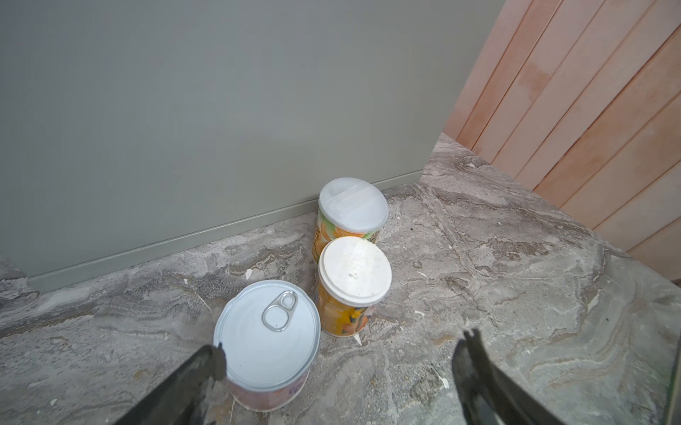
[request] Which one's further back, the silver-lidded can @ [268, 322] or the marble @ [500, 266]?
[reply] the marble
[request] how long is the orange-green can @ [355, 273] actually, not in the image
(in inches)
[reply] 3.5 inches
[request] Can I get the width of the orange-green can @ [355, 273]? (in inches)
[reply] 2.3 inches
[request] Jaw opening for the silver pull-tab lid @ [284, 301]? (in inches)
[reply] 0.8 inches
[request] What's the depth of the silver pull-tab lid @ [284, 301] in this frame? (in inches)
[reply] 7.6 inches
